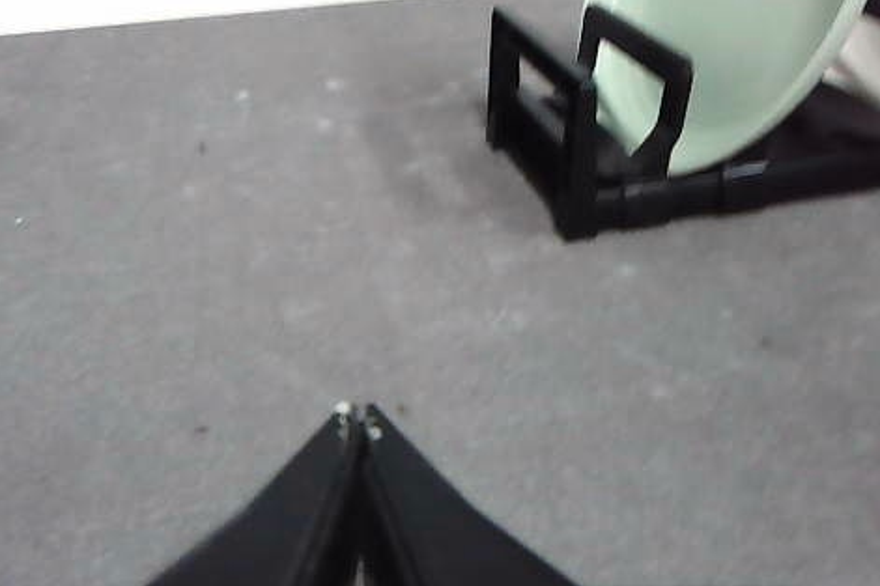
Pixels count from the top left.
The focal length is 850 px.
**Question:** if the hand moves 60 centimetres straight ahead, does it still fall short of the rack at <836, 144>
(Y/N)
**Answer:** N

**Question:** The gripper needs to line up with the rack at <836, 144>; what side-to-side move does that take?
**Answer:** right 25.2 centimetres

